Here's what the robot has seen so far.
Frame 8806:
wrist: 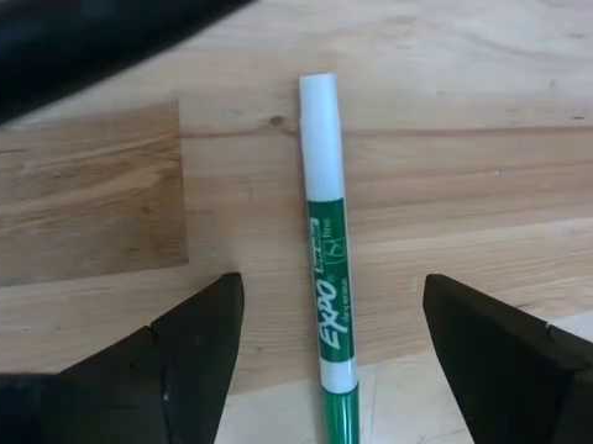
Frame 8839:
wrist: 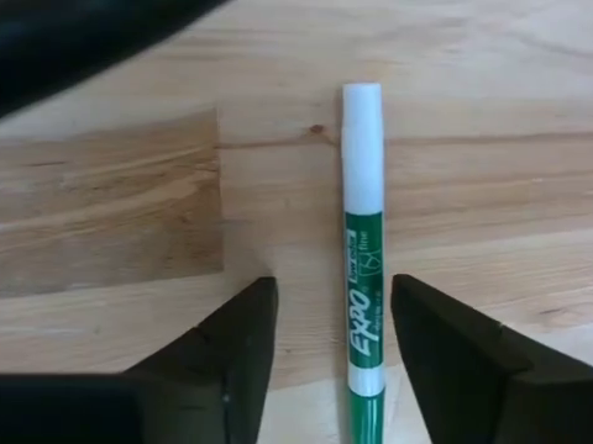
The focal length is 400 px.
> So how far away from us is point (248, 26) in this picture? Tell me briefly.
2.7 inches from the camera.
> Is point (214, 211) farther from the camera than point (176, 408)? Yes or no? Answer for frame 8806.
Yes
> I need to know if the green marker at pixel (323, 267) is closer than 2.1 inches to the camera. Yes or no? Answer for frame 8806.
No
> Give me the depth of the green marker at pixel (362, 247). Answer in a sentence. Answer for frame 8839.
Its depth is about 3.3 inches.
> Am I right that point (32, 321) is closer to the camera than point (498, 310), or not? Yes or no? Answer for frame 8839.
Yes
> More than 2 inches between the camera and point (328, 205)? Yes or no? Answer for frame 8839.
Yes
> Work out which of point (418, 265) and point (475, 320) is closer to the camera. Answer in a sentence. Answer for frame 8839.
Point (475, 320) is closest.
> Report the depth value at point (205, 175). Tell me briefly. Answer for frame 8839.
About 3.1 inches.
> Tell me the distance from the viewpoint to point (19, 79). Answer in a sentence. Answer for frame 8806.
It's about 2.8 inches away.
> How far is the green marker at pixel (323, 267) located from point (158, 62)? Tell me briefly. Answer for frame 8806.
Estimated: 2.2 inches.
